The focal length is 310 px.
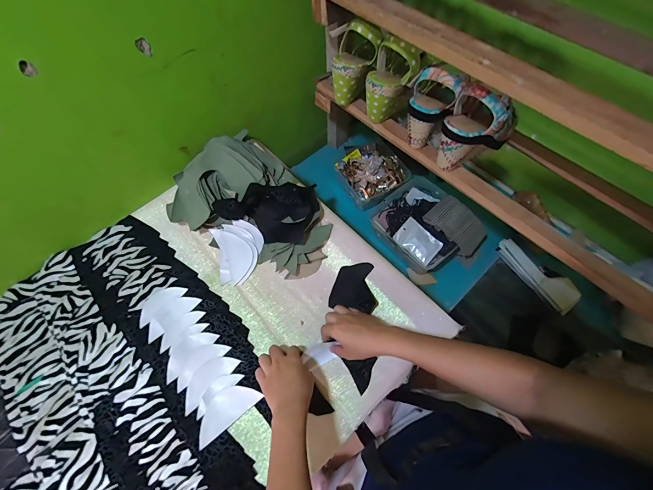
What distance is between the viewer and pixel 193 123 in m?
0.62

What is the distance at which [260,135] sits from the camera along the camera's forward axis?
804 mm

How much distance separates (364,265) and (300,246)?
129mm

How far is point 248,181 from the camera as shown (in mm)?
639

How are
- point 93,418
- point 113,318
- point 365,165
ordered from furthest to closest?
point 365,165 → point 113,318 → point 93,418

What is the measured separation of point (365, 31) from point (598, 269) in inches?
21.23

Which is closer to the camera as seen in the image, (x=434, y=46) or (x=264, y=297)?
(x=434, y=46)

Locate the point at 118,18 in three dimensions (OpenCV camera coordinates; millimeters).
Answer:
(-305, -331, 453)

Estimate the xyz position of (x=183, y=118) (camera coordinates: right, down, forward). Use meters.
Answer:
(-0.277, -0.245, 0.599)

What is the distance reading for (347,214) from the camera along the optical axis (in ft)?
2.71

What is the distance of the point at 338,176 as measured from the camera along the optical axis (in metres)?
0.86

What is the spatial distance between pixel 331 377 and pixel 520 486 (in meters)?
0.30

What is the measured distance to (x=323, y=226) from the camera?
627mm

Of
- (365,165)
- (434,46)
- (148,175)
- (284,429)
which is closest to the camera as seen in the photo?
(284,429)

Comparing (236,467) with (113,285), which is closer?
(236,467)

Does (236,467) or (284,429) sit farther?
(236,467)

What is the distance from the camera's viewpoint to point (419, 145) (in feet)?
1.88

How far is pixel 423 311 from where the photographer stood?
0.56 metres

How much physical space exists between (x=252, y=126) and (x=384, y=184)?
1.187ft

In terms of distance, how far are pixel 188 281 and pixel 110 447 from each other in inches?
10.77

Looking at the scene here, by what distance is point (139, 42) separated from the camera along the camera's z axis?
0.48m

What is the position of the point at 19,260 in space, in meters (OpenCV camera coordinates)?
(-0.586, 0.029, 0.589)

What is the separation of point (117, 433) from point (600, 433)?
1.984 feet
